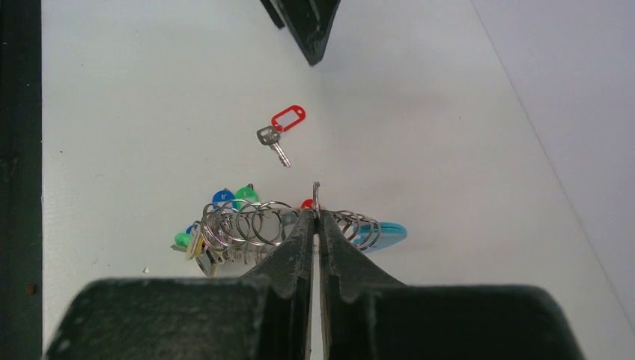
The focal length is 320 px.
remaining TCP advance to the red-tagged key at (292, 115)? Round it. roughly 9 in
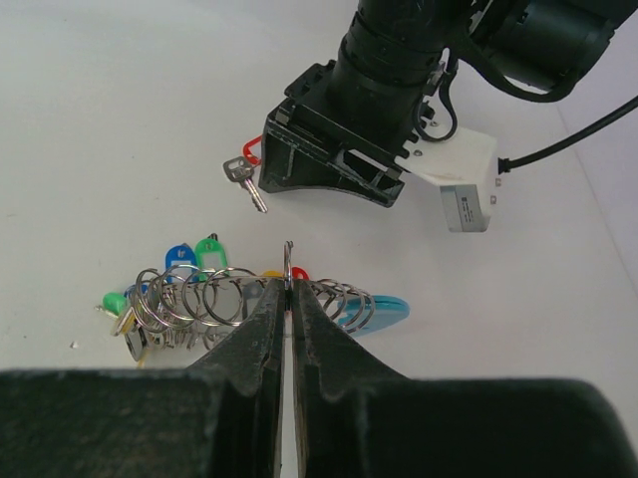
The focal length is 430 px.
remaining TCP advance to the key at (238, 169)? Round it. roughly 8 in
